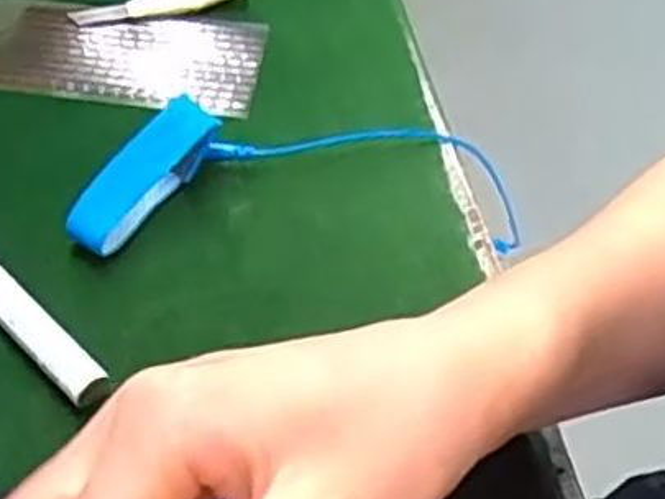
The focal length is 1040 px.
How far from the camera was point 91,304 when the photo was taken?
1.302 ft

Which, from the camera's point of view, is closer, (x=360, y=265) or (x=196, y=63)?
(x=360, y=265)

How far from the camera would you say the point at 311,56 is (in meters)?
0.495

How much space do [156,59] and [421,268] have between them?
0.164m

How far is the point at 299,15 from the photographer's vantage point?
509 millimetres

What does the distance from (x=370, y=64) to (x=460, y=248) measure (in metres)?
0.112

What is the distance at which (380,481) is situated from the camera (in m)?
0.231

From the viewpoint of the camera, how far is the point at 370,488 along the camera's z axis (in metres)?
0.229

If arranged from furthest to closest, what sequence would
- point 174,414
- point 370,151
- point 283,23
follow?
point 283,23 → point 370,151 → point 174,414

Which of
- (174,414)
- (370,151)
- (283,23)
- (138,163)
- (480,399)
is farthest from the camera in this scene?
(283,23)

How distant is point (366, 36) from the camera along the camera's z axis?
504 mm

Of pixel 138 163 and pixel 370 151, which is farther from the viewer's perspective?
pixel 370 151

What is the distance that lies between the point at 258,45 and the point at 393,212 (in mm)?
113

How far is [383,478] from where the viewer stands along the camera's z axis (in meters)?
0.231

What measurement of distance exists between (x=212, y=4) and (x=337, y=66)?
72mm

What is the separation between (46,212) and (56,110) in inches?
2.51

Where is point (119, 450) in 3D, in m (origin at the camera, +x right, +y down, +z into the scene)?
(-0.046, 0.043, 0.223)

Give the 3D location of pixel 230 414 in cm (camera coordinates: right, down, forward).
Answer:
(-2.2, 3.6, 22.8)

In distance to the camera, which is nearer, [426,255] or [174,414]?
[174,414]

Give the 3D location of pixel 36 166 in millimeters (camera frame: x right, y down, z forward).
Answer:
(-126, -35, 439)

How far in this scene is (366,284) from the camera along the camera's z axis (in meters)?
0.425

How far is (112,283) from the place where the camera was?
0.407 meters
